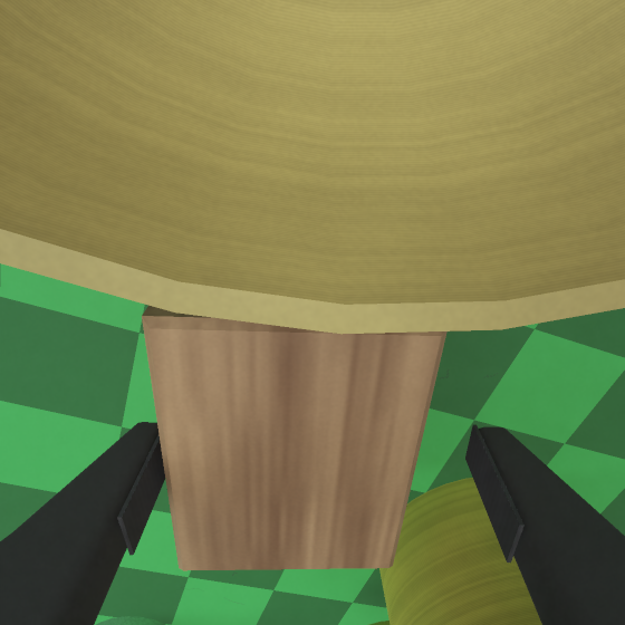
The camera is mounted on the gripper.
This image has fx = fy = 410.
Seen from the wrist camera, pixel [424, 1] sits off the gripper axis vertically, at 8 cm up.
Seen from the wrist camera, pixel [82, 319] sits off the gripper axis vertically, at 2 cm up.
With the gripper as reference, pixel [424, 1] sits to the right.
